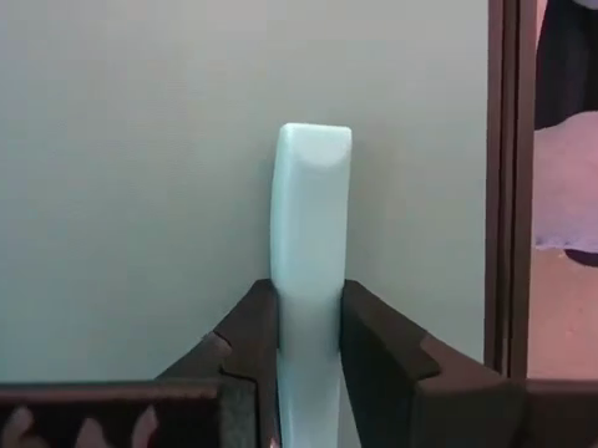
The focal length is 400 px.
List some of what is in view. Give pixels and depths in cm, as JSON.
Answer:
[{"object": "green mat", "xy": [69, 187], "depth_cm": 8.7}]

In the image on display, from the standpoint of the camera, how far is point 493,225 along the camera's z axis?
0.384 ft

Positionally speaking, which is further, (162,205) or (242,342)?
(162,205)

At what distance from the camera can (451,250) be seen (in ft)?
0.364

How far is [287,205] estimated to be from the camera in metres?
0.092

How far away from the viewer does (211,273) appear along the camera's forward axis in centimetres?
9.6

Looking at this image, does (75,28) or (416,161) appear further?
(416,161)

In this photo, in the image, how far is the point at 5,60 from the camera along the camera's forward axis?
8.3 cm

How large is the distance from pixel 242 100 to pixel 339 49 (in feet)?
0.092

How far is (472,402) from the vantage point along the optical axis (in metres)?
0.049

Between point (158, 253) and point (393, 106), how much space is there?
0.069 m

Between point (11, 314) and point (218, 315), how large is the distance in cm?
4.6

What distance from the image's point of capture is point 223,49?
0.311 feet

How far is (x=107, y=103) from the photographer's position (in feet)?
0.291

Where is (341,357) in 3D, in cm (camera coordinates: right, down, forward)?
(1.0, 3.3, 10.0)

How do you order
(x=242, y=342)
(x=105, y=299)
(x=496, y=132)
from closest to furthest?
(x=242, y=342) < (x=105, y=299) < (x=496, y=132)

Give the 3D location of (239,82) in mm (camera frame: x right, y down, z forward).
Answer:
(-14, -34, 96)

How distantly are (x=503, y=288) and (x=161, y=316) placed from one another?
0.094 metres
